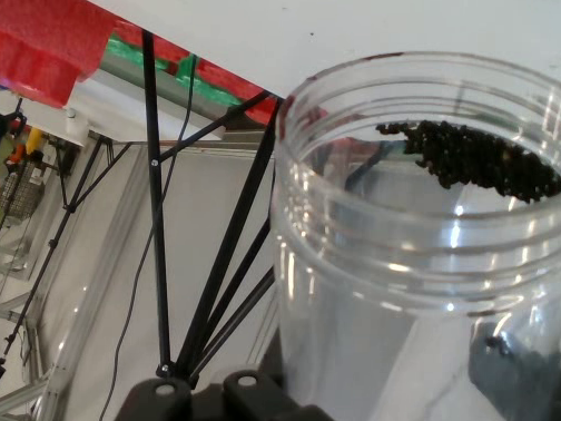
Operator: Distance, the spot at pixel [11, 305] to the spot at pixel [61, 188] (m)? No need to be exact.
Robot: About 0.8 m.
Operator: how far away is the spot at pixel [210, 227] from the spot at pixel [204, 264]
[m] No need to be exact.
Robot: About 0.1 m.
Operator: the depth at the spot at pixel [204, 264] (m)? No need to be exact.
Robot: About 1.8 m.
